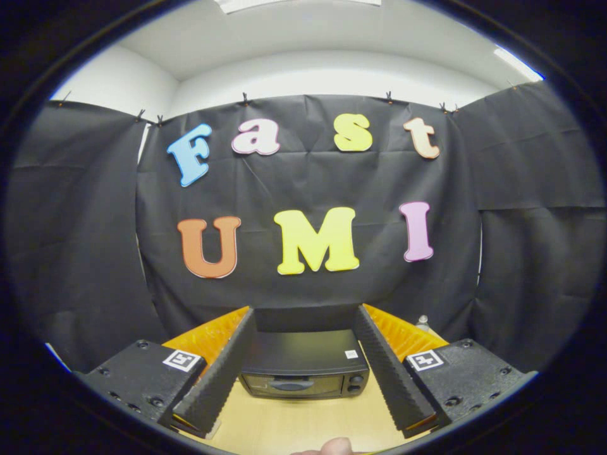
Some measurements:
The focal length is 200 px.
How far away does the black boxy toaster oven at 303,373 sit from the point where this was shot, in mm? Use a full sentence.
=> Relative to the camera, the black boxy toaster oven at 303,373 sits at a depth of 380 millimeters.
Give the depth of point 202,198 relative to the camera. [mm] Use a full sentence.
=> Judging by eye, point 202,198 is 904 millimeters from the camera.
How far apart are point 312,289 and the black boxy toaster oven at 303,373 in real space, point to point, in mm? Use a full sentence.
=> In the real scene, point 312,289 and the black boxy toaster oven at 303,373 are separated by 501 millimeters, point to point.
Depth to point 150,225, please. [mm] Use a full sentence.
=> The depth of point 150,225 is 854 millimeters.
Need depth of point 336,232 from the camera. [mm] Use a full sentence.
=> Point 336,232 is at a depth of 898 millimeters.
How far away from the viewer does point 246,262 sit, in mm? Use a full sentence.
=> The camera sees point 246,262 at a depth of 878 millimeters.
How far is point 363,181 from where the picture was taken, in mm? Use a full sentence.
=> Measured from the camera, point 363,181 is 917 millimeters away.
